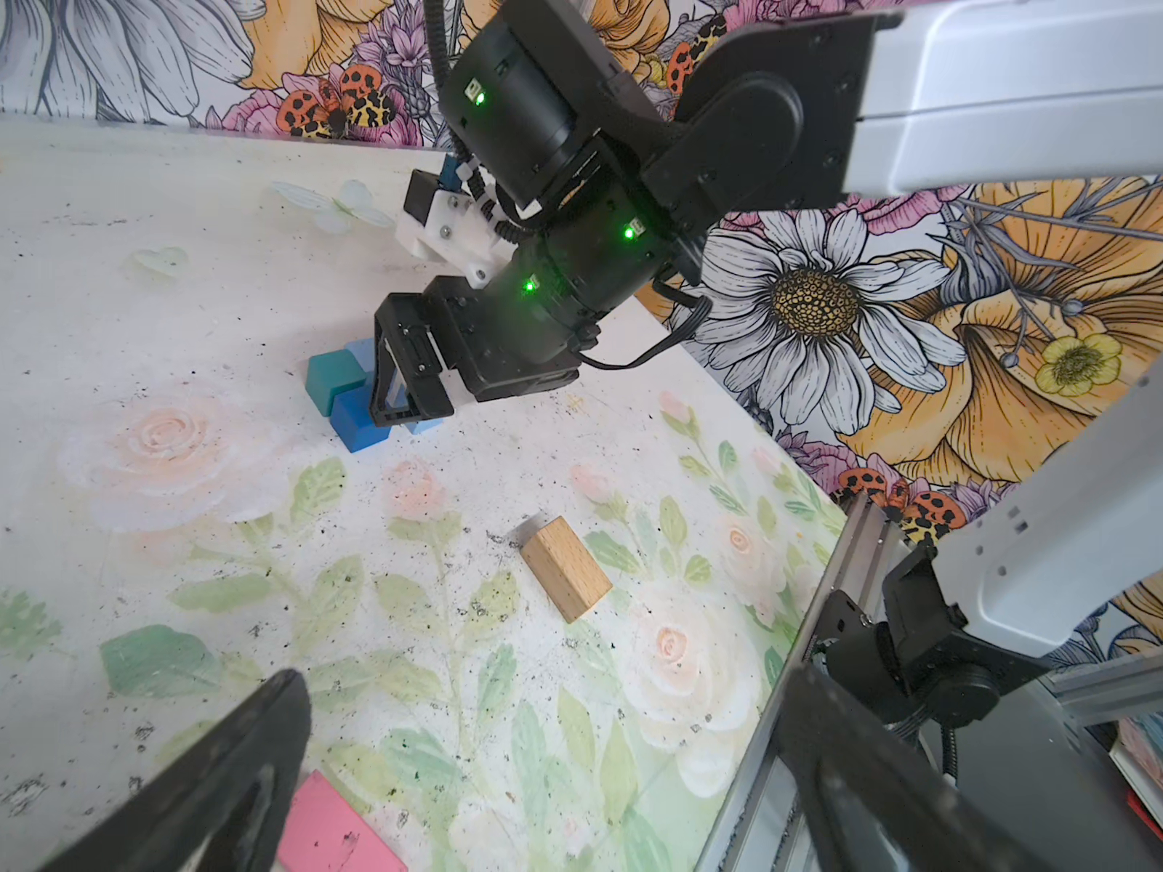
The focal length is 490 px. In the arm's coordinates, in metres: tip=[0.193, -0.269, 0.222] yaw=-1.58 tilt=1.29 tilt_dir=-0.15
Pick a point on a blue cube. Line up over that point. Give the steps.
Blue cube: pixel (351, 422)
Going straight down, the gripper lands at: (356, 846)
Offset right in the picture: about -0.062 m
Offset up in the picture: about 0.207 m
Picture right, in the arm's axes = (cos(yaw), sin(yaw)) = (cos(-1.58), sin(-1.58)) = (-0.009, -1.000)
Picture up, in the arm's axes = (-sin(yaw), cos(yaw)) = (1.000, -0.009)
Move = offset right * picture right + offset up * picture up = -0.062 * (-0.009, -1.000) + 0.207 * (1.000, -0.009) = (0.208, 0.060) m
New position = tip + move = (0.193, -0.269) + (0.208, 0.060) = (0.401, -0.209) m
Distance to move = sqrt(0.208^2 + 0.060^2) = 0.216 m
Lined up to begin with (within 0.02 m)? 0.216 >= 0.02, so no
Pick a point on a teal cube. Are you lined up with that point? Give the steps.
Teal cube: pixel (336, 373)
Going straight down, the gripper lands at: (356, 846)
Offset right in the picture: about -0.082 m
Offset up in the picture: about 0.240 m
Picture right, in the arm's axes = (cos(yaw), sin(yaw)) = (cos(-1.58), sin(-1.58)) = (-0.009, -1.000)
Picture up, in the arm's axes = (-sin(yaw), cos(yaw)) = (1.000, -0.009)
Move = offset right * picture right + offset up * picture up = -0.082 * (-0.009, -1.000) + 0.240 * (1.000, -0.009) = (0.241, 0.080) m
New position = tip + move = (0.193, -0.269) + (0.241, 0.080) = (0.434, -0.189) m
Distance to move = sqrt(0.241^2 + 0.080^2) = 0.254 m
Lined up (within 0.02 m)? 0.254 >= 0.02, so no
